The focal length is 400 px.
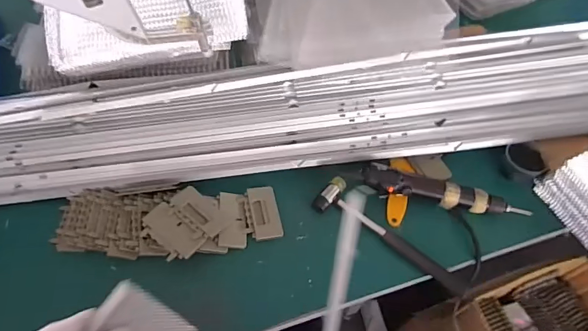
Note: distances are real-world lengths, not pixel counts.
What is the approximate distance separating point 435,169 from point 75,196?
0.560 m

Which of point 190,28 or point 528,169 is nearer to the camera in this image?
point 190,28

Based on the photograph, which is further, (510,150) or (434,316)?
(434,316)

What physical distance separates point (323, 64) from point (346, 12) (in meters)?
0.115

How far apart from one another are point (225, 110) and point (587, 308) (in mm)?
728

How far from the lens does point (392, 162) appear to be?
67.1 centimetres

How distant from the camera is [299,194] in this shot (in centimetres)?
62.4

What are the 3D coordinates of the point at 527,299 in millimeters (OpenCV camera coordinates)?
(424, 243, 731)

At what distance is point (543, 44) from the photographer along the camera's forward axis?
75.8cm

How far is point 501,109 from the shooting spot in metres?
0.684

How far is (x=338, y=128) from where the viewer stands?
65.7 centimetres

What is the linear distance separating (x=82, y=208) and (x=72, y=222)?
2.3 centimetres

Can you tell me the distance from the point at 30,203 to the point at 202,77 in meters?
0.323

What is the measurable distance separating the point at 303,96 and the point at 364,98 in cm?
10.1

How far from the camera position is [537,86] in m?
0.706

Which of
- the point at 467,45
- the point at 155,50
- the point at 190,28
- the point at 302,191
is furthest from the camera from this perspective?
the point at 467,45

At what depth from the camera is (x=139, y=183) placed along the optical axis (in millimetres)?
614

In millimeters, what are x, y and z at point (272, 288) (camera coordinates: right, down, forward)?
(-29, 169, 556)

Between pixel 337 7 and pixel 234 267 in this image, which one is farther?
pixel 337 7

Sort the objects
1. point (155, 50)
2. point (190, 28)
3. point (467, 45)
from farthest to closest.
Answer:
point (467, 45) → point (155, 50) → point (190, 28)

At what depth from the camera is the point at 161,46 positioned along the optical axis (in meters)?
0.564

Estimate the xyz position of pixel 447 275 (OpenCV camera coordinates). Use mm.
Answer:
(216, 155, 567)

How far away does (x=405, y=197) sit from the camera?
0.626 metres
